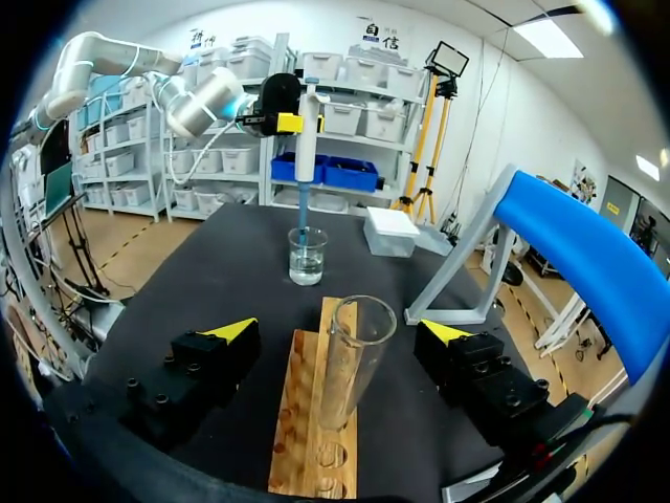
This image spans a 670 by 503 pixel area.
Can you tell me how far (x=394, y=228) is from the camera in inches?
18.68

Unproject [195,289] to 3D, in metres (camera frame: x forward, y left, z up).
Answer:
(0.313, 0.246, -0.077)

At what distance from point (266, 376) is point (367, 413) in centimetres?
12.7

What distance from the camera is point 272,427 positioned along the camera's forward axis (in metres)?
0.166

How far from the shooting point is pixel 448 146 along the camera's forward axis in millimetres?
2003

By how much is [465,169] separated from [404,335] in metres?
2.421

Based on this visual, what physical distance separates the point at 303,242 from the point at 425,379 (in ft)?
0.910

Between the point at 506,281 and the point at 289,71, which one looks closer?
the point at 506,281

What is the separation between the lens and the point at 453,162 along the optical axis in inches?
82.38

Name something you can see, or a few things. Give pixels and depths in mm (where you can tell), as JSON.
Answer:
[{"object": "white tip box", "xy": [397, 232], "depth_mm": 464}, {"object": "beaker", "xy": [306, 255]}, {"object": "glass test tube", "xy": [351, 362]}, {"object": "rack", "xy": [305, 420]}]

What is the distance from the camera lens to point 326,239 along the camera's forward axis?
1.188 feet

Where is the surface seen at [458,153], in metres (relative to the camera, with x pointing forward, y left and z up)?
(2.037, -1.303, 1.003)

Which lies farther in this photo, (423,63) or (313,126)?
(423,63)

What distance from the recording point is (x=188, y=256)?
38.3cm

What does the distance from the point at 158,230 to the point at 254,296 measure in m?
2.259

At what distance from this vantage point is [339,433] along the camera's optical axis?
0.114 m

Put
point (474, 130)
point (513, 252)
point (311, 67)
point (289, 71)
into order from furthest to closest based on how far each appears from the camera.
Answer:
point (474, 130) > point (513, 252) > point (289, 71) > point (311, 67)

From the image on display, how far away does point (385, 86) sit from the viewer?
141.2 cm
